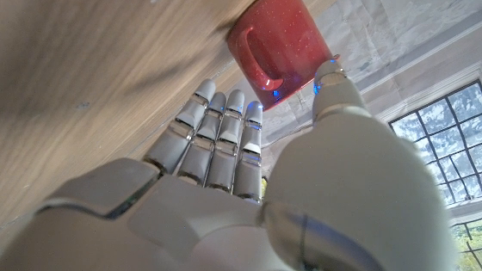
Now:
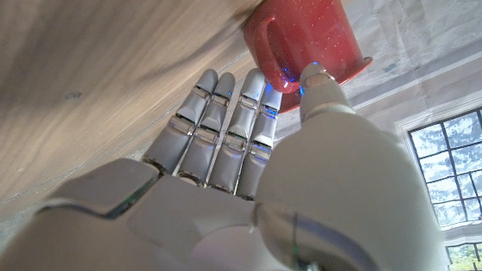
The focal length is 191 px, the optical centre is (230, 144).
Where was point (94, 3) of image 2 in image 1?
[108, 21]
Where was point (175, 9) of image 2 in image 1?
[169, 23]
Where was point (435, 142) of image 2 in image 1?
[414, 130]
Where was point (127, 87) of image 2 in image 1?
[128, 97]
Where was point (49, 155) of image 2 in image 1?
[53, 170]
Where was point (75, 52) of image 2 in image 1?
[89, 63]
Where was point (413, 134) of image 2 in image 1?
[393, 125]
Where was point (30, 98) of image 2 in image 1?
[48, 107]
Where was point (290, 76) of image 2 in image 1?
[271, 75]
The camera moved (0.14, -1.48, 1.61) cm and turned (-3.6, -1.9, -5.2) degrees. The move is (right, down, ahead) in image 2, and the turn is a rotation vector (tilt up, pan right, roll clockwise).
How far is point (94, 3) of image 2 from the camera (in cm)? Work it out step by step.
Match in image 1: (108, 21)
Lens distortion: small, but non-square pixels can throw off triangulation
Estimated depth ≈ 6.8 cm
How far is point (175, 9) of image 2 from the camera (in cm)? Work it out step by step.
Match in image 1: (169, 23)
Lens distortion: small, but non-square pixels can throw off triangulation
Estimated depth ≈ 9.6 cm
